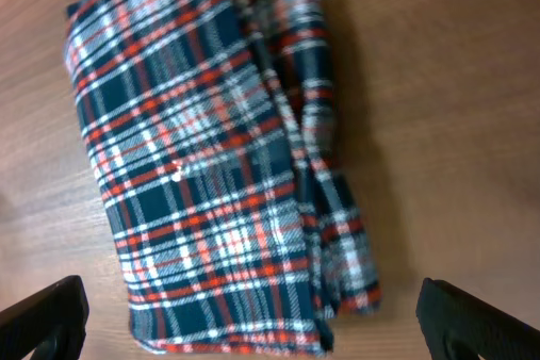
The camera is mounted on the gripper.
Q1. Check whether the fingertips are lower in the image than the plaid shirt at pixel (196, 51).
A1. yes

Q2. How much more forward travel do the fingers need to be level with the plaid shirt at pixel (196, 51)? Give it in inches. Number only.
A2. 5.2

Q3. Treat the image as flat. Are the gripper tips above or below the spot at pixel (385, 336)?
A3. above

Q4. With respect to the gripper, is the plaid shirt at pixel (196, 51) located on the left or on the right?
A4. left

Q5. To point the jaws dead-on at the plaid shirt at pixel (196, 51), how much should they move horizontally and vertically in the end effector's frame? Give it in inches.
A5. left 1.5, then up 2.0

